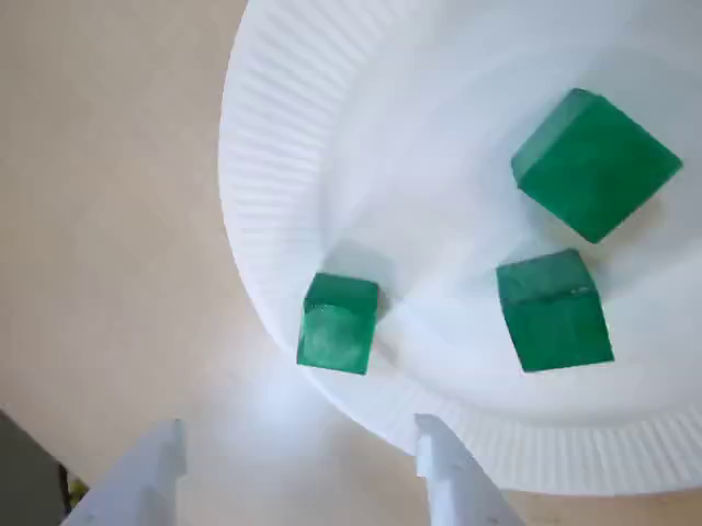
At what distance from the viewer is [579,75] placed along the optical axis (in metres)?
0.08

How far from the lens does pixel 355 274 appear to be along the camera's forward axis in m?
0.12
